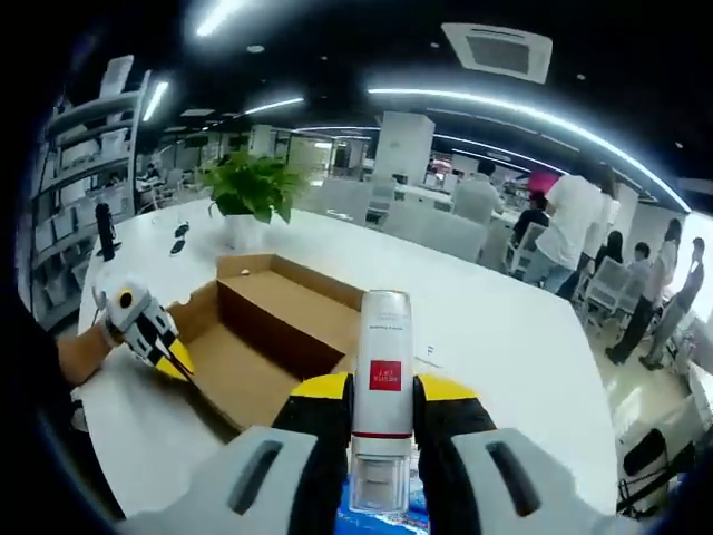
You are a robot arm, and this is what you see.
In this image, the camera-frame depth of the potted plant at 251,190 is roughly 60.8 cm.
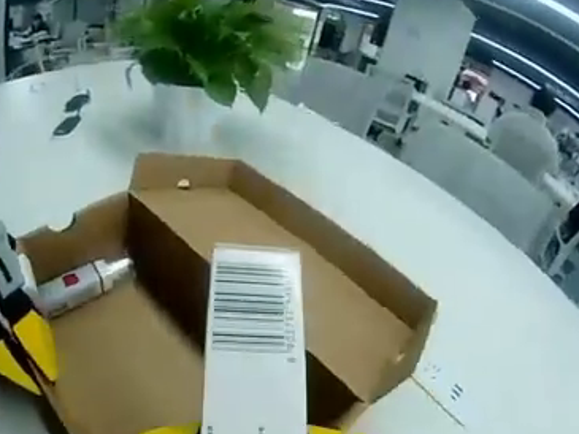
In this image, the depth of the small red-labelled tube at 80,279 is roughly 28.3 cm.
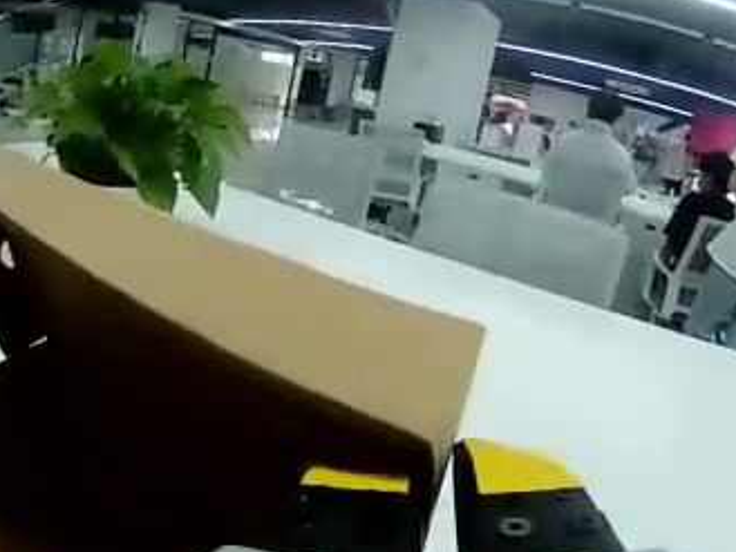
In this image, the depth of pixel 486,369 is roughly 57.8 cm.
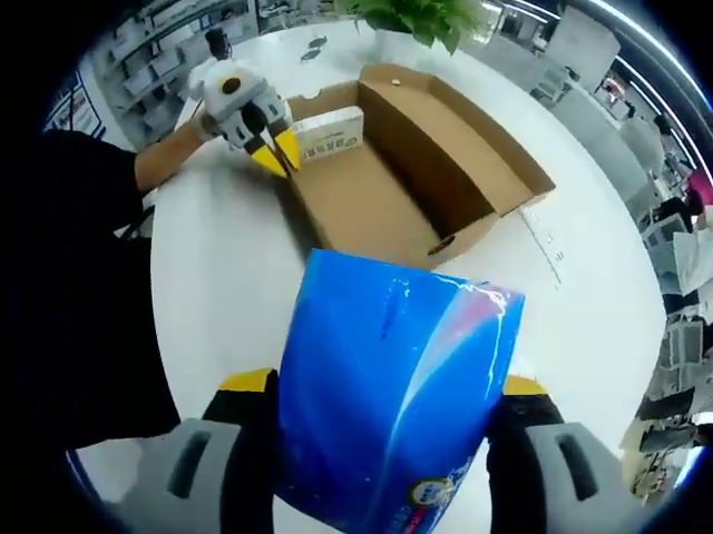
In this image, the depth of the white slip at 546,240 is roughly 30.9 cm.
